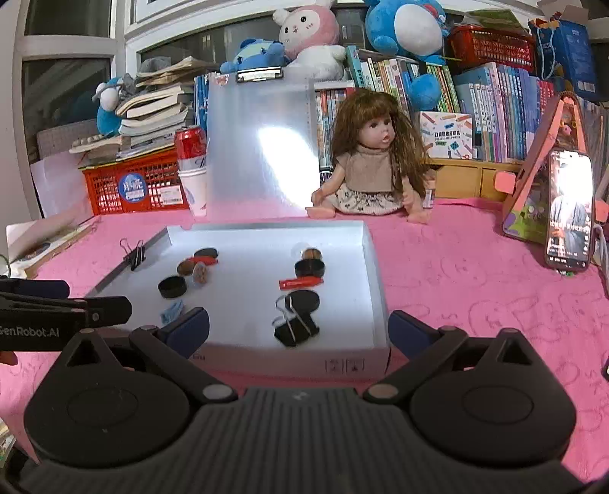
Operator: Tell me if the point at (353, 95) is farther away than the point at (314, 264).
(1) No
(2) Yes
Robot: (2) Yes
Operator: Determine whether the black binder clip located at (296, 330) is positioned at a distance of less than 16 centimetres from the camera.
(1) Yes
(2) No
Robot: (2) No
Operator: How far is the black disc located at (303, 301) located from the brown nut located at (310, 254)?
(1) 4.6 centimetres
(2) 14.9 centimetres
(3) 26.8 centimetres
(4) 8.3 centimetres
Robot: (4) 8.3 centimetres
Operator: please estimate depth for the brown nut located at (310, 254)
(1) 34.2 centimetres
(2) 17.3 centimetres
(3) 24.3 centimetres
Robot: (1) 34.2 centimetres
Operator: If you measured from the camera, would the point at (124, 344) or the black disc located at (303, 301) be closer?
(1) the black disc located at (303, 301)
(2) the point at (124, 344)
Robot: (2) the point at (124, 344)
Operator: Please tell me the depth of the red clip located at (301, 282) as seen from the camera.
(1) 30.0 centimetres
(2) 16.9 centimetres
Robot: (1) 30.0 centimetres
